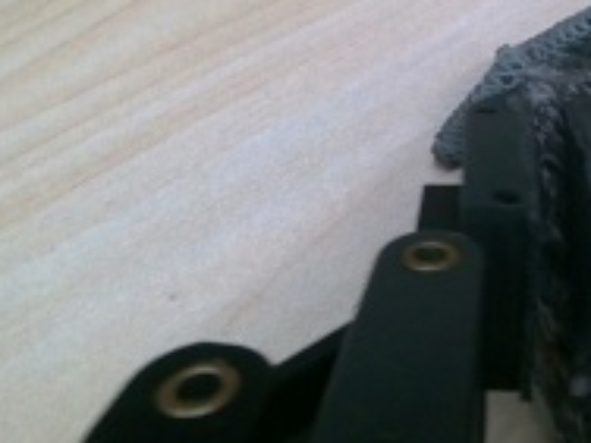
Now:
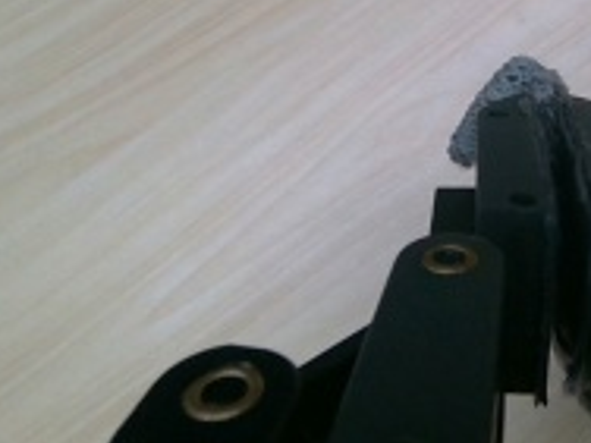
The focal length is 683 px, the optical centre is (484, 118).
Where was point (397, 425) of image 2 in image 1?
on the gripper
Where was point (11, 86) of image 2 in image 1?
out of view
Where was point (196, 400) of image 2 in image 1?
on the gripper
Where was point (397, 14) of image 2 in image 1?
out of view
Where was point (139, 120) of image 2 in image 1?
out of view
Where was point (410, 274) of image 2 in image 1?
on the gripper
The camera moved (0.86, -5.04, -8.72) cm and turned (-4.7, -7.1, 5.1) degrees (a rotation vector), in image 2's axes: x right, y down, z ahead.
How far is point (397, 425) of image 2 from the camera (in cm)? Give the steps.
In image 1: it moves with the camera, so can't triangulate
Depth ≈ 5.2 cm
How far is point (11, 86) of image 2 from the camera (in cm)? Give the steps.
In image 1: out of view, so can't triangulate
Depth ≈ 25.4 cm
